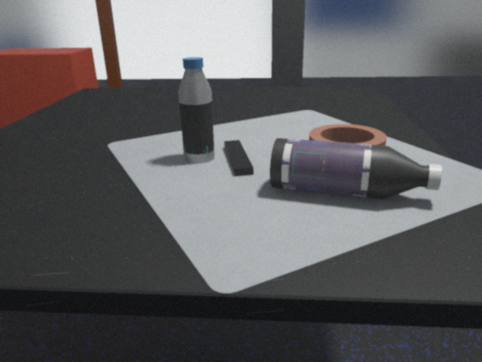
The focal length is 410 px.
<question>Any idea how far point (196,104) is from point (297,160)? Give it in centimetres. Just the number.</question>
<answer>18.5</answer>
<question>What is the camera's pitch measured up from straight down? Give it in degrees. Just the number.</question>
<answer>66</answer>
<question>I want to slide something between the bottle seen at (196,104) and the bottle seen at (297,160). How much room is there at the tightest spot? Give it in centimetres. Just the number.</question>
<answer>12.1</answer>
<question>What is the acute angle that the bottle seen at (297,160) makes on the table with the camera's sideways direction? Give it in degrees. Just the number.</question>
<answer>17</answer>
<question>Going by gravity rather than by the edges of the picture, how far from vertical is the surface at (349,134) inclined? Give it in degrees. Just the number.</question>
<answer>0</answer>
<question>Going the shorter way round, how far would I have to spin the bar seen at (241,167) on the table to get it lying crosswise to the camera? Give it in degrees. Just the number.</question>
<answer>81</answer>
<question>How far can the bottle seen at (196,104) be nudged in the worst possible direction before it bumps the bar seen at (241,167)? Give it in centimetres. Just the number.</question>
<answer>2.1</answer>
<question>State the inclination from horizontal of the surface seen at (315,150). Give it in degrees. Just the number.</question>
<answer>31</answer>
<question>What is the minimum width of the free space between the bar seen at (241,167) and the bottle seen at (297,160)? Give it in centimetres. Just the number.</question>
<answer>3.8</answer>
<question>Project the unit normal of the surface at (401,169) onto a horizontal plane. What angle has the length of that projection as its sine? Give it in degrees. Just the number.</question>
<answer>58</answer>
